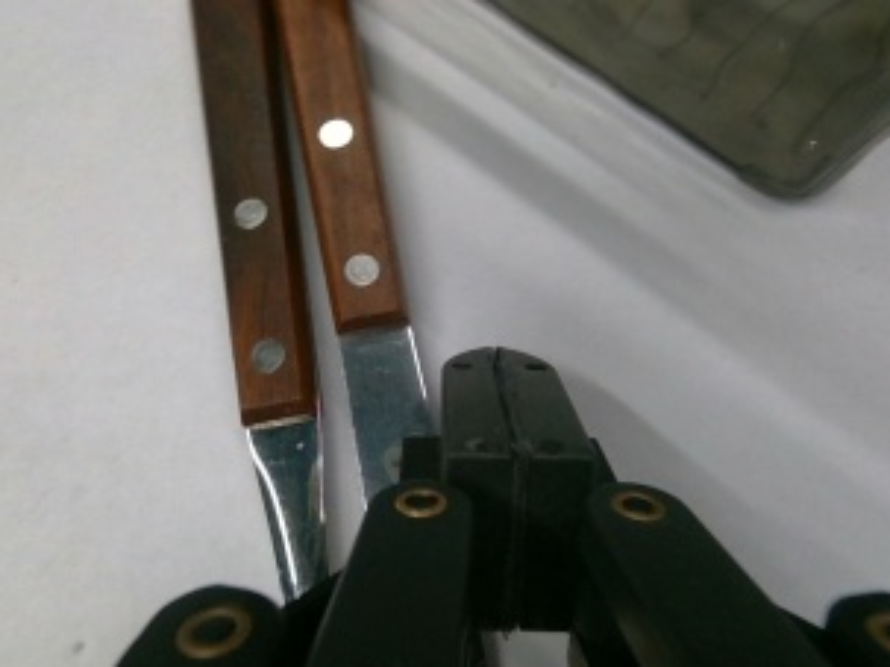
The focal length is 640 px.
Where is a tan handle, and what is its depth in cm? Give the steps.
Position in the image: (339, 154)
Endpoints: (306, 168), (375, 156)
Apparent span = sqrt((375 - 306)**2 + (168 - 156)**2) = 70 px
True span ~ 1.3 cm
Depth = focal length * true span / apparent span = 640 * 1.3 / 70 = 11.9 cm
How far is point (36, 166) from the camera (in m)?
0.125
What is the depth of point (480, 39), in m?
0.127
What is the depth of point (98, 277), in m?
0.118
